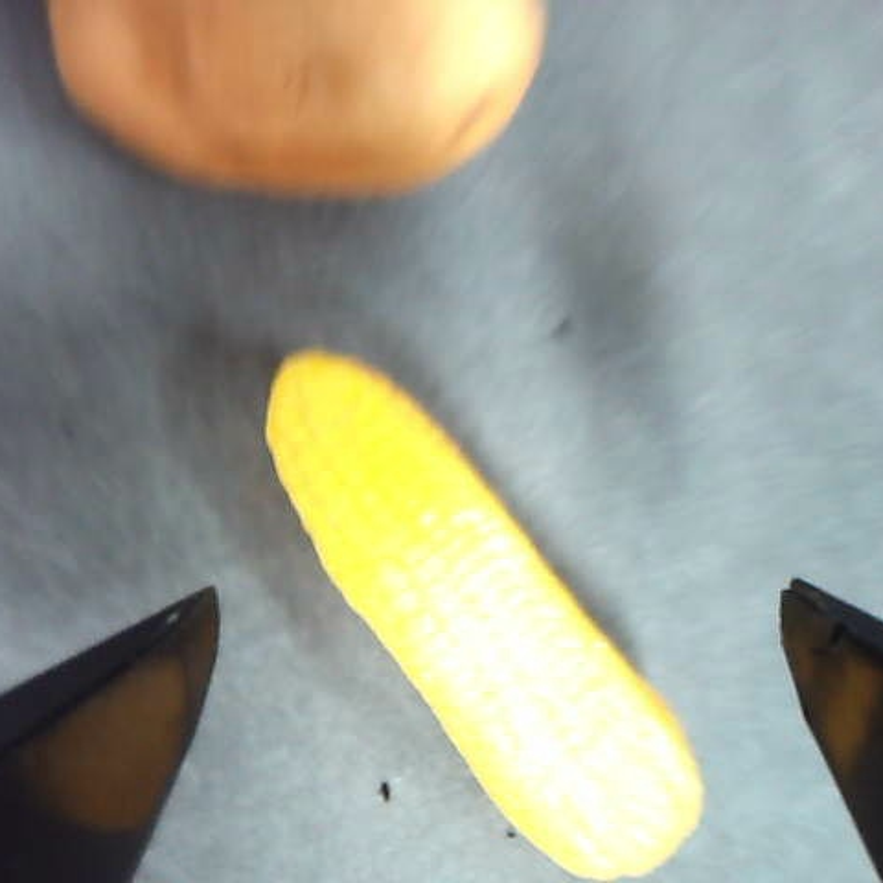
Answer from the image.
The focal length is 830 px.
L/R offset to the potato from the tips?
Answer:
It's 38 mm left.
The potato is how far from the camera?
Answer:
Estimated at 154 mm.
